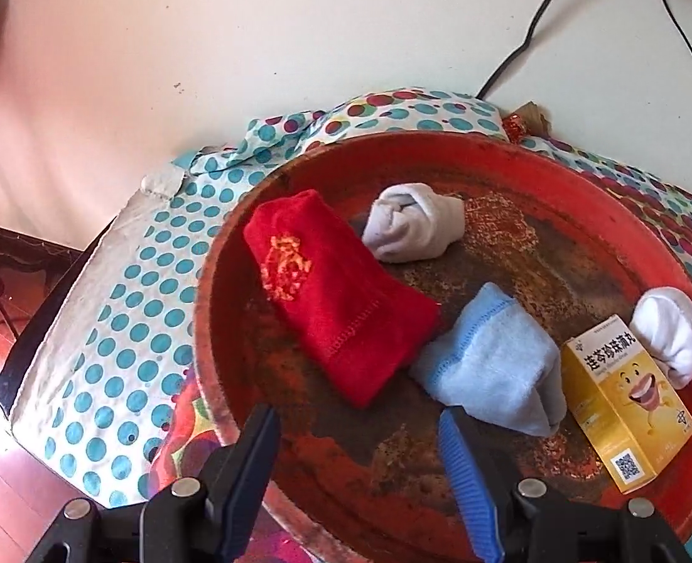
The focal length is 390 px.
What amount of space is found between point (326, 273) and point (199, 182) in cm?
45.3

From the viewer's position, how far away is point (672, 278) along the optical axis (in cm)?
21.2

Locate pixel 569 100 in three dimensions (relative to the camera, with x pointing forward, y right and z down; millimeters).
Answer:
(370, 265, -224)

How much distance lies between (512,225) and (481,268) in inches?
2.47

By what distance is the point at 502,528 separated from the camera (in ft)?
0.199

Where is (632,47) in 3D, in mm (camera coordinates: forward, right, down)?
(287, 321, -277)

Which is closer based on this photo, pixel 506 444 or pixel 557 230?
pixel 506 444

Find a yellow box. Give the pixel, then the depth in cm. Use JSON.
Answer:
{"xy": [625, 403], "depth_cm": 14.3}

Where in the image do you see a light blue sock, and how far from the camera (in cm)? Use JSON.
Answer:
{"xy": [490, 366], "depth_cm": 15.0}

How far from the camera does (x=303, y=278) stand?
0.549 feet

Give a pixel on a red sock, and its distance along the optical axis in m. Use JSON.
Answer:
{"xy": [333, 296], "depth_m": 0.164}

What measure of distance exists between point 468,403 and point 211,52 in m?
0.546

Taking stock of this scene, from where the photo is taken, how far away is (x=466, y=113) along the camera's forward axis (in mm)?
363

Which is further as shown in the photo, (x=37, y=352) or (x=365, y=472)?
(x=37, y=352)

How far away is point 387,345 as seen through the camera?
0.538 feet

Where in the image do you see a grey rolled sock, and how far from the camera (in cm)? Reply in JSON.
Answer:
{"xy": [412, 221], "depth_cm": 21.8}

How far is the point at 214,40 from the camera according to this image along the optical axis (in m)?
0.444

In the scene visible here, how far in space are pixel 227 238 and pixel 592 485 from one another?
230mm

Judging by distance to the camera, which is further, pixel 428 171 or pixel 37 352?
pixel 37 352

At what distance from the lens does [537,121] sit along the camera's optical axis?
0.397m

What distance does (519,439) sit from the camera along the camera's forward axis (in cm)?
16.4
